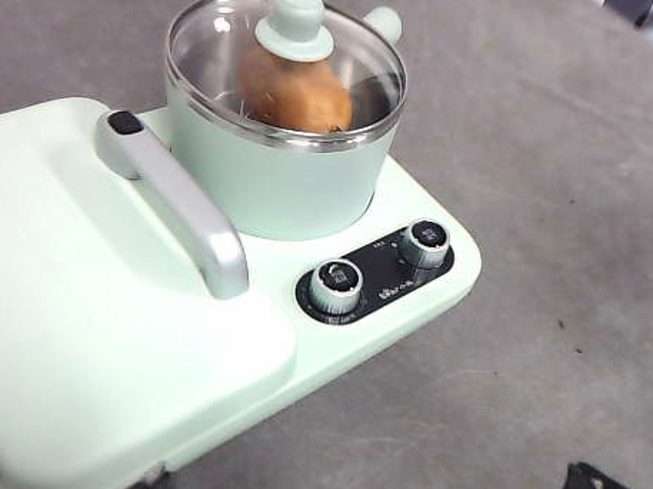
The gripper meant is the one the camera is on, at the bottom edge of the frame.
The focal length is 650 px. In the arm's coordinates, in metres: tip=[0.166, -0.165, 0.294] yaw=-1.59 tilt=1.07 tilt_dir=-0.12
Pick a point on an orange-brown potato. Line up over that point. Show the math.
Orange-brown potato: pixel (293, 95)
Where the gripper would land: below the picture
Offset right in the picture ≈ -0.030 m
Offset up in the picture ≈ 0.333 m
Picture right, in the arm's axes = (cos(yaw), sin(yaw)) = (cos(-1.59), sin(-1.59)) = (-0.019, -1.000)
Picture up, in the arm's axes = (-sin(yaw), cos(yaw)) = (1.000, -0.019)
Move = offset right × picture right + offset up × picture up = -0.030 × (-0.019, -1.000) + 0.333 × (1.000, -0.019) = (0.334, 0.024) m
Target = tip + move = (0.166, -0.165) + (0.334, 0.024) = (0.500, -0.141) m
Distance to move = √(0.334² + 0.024²) = 0.335 m
Already lined up (within 0.02 m)? 0.335 ≥ 0.02, so no
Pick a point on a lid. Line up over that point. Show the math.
Lid: pixel (239, 43)
Where the gripper would land: below the picture
Offset right in the picture ≈ -0.072 m
Offset up in the picture ≈ 0.389 m
Picture right, in the arm's axes = (cos(yaw), sin(yaw)) = (cos(-1.59), sin(-1.59)) = (-0.019, -1.000)
Picture up, in the arm's axes = (-sin(yaw), cos(yaw)) = (1.000, -0.019)
Move = offset right × picture right + offset up × picture up = -0.072 × (-0.019, -1.000) + 0.389 × (1.000, -0.019) = (0.390, 0.065) m
Target = tip + move = (0.166, -0.165) + (0.390, 0.065) = (0.556, -0.100) m
Distance to move = √(0.390² + 0.065²) = 0.395 m
Already lined up (within 0.02 m)? 0.395 ≥ 0.02, so no
